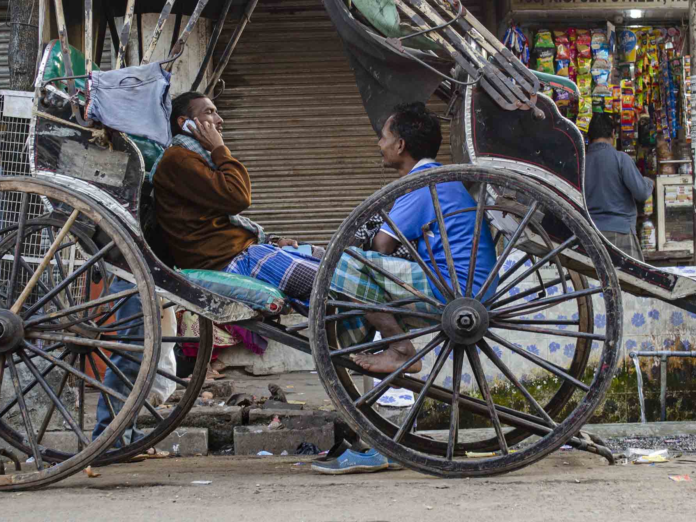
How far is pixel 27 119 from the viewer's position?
399 cm

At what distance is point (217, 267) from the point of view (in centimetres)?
348

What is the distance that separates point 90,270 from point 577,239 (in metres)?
2.51

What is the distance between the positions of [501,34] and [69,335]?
5.48 metres

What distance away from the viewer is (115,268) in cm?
321

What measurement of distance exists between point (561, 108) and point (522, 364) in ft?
10.9

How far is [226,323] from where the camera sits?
3148mm

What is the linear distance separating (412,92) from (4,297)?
8.88ft

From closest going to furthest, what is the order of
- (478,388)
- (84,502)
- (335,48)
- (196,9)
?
(84,502)
(196,9)
(478,388)
(335,48)

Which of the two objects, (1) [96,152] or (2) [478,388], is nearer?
(1) [96,152]

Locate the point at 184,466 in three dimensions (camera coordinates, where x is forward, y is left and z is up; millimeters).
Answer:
(3962, 803, -1010)

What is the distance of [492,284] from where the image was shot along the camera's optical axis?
309cm

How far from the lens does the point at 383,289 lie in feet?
10.5

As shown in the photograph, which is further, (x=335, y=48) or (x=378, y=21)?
(x=335, y=48)

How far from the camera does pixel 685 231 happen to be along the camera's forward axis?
25.2 feet

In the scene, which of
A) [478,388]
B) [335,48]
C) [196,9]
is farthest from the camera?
[335,48]

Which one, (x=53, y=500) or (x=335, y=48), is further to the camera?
(x=335, y=48)

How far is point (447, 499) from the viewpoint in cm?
283

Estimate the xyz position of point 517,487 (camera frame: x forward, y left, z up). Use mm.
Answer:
(3005, -615, -826)

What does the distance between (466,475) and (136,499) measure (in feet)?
3.96

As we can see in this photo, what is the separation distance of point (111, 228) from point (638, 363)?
10.6 ft

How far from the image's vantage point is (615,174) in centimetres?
649

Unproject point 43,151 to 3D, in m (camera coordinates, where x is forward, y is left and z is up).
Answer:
(3.13, 1.19, 0.43)
